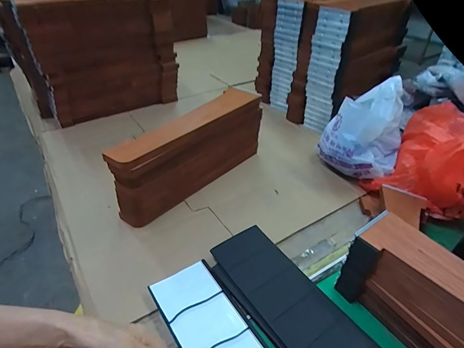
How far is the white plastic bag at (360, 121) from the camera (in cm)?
65.8
